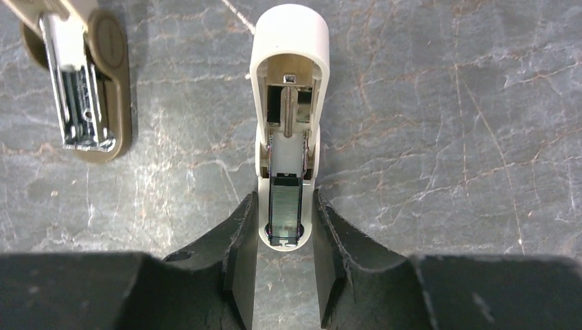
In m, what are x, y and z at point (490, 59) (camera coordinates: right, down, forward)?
(0.099, -0.052, 0.145)

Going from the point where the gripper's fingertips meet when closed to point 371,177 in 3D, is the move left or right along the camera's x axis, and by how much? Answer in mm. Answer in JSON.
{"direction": "right", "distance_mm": 44}

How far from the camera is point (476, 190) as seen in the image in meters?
0.159

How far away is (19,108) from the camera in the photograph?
0.140 meters

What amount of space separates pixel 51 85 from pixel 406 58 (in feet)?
0.556

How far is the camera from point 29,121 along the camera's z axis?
0.141 metres

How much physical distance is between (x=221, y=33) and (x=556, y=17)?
6.35 inches

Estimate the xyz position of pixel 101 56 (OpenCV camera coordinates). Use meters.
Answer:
(-0.075, -0.044, 0.118)

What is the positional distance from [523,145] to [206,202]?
168 millimetres

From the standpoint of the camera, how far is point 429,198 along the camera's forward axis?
0.519 ft

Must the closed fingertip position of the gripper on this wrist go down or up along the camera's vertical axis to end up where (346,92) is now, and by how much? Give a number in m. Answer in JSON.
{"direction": "up", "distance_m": 0.053}

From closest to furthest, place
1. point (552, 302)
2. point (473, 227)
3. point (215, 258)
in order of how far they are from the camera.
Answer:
point (552, 302)
point (215, 258)
point (473, 227)

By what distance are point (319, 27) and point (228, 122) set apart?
7.2cm

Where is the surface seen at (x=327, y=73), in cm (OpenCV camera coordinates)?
(1.2, -2.9, 9.4)

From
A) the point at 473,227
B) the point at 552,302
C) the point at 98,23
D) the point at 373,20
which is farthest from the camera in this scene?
the point at 473,227

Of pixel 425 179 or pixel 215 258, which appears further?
pixel 425 179

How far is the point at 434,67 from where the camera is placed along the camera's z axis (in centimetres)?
14.5

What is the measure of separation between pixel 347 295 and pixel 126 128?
12.9cm

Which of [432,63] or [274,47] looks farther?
[432,63]

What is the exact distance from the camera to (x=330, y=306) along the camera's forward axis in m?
0.074

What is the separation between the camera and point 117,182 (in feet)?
0.488

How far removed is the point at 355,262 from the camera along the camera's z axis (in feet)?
0.217

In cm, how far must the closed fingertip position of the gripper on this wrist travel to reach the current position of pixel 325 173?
2.4

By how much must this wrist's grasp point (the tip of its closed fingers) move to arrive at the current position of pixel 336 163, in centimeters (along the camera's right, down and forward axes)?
(2.6, -1.8, 0.3)

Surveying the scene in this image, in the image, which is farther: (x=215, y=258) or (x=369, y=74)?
(x=369, y=74)

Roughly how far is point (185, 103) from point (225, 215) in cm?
6.0

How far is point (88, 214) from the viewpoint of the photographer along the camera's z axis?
151 mm
